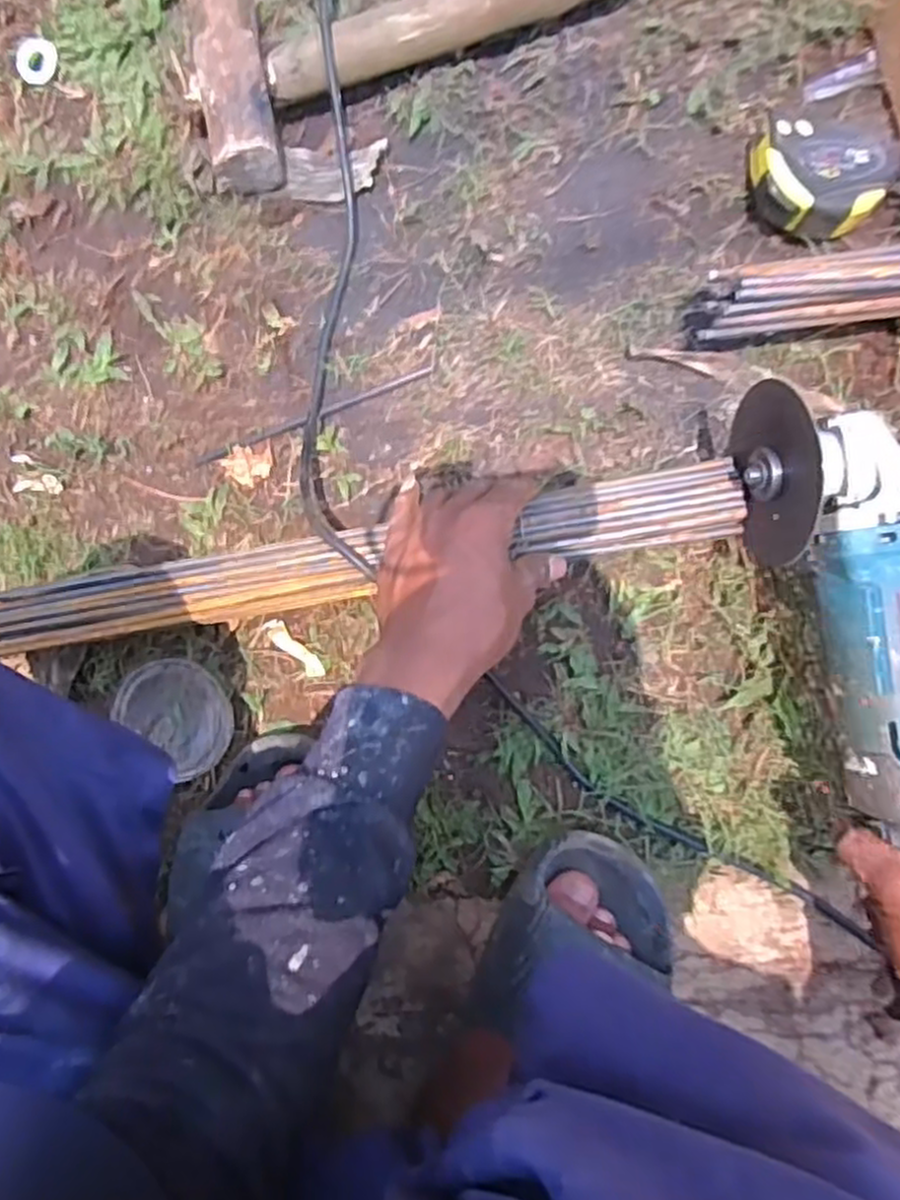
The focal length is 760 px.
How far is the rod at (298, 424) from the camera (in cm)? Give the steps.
Edge pixels: (197, 463), (433, 371)
Real size ≈ 18.5 cm
Size in pixels = √((433 − 197)² + (463 − 371)²) = 253 px
Depth = focal length × real size ÷ size in pixels = 760 × 18.5 ÷ 253 = 55.6 cm
